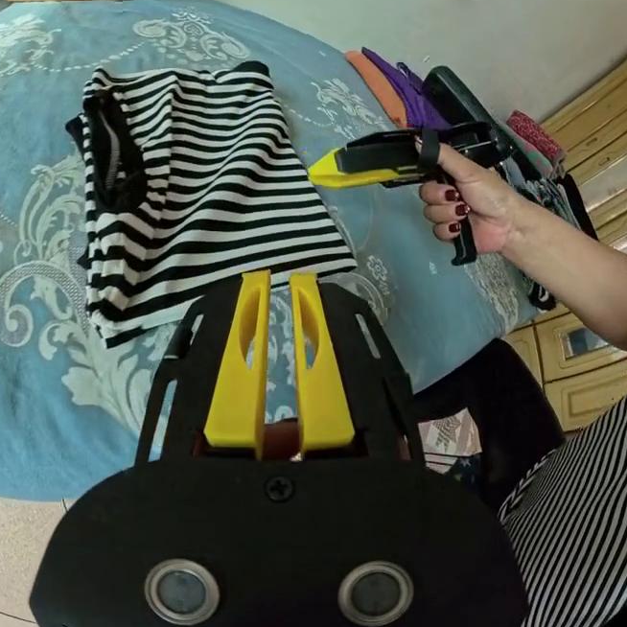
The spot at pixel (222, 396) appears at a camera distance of 7 cm.
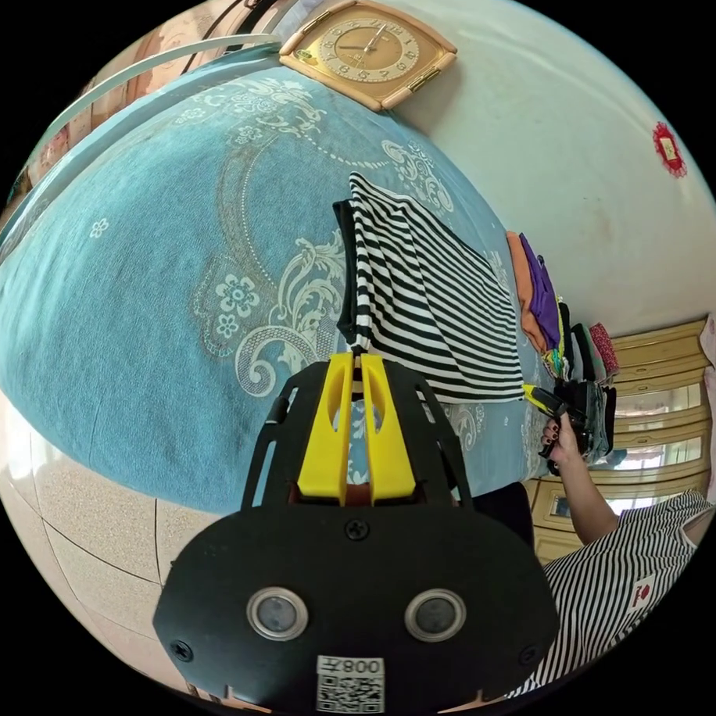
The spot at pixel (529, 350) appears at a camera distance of 85 cm.
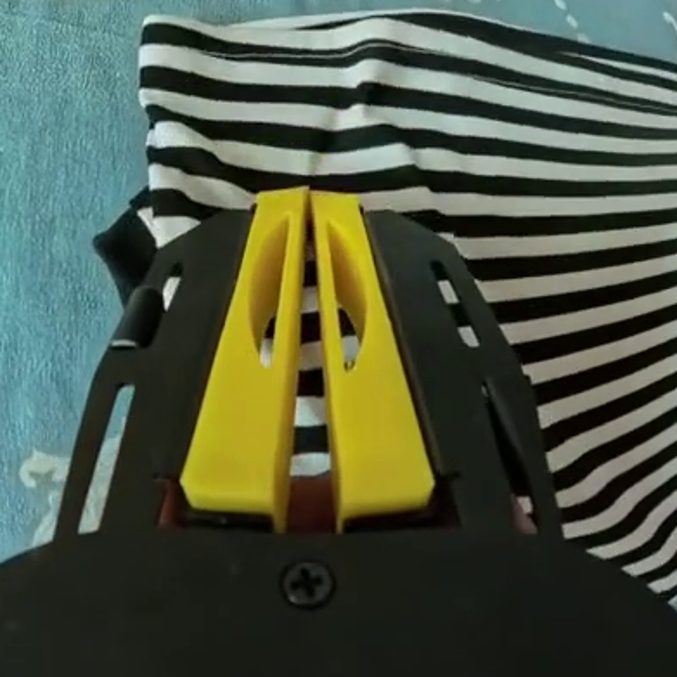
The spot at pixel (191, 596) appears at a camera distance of 5 cm.
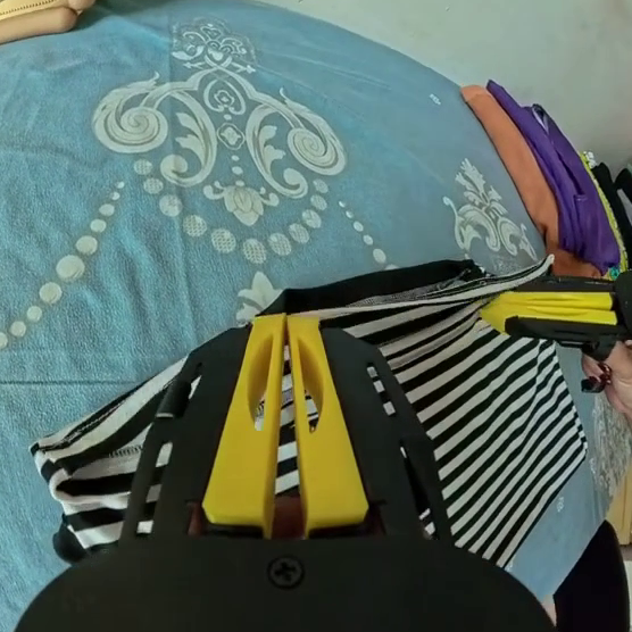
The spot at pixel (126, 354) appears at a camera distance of 22 cm.
